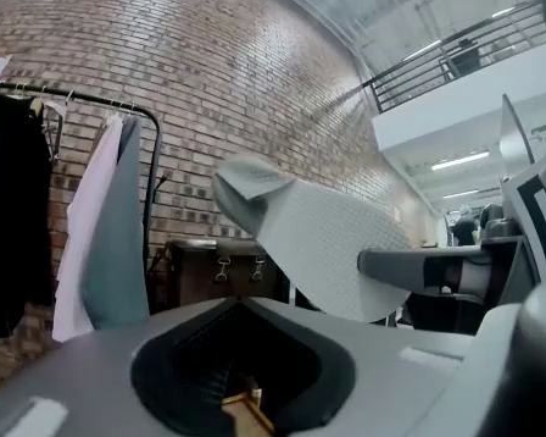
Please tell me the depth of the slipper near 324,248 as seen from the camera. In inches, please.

roughly 8 in

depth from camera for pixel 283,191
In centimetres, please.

roughly 22 cm

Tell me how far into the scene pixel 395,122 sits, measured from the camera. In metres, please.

roughly 2.63 m

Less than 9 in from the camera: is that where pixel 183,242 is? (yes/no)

no

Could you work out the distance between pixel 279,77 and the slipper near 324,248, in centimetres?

roughly 176 cm

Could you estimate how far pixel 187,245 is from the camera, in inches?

roughly 16 in

